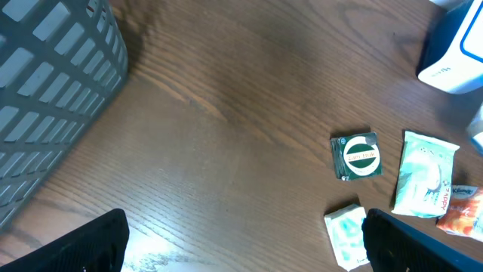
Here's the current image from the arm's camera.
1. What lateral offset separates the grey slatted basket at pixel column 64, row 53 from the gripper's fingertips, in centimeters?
13.4 cm left.
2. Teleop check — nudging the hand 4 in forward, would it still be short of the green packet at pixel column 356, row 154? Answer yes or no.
Yes.
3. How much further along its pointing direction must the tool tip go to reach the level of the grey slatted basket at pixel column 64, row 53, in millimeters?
121 mm.
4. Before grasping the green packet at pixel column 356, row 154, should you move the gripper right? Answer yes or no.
Yes.
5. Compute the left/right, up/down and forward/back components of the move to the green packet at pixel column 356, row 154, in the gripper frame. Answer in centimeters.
16.0 cm right, 10.2 cm down and 22.8 cm forward.
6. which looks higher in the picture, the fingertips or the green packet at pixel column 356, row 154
The green packet at pixel column 356, row 154.
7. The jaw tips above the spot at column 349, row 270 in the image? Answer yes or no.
Yes.
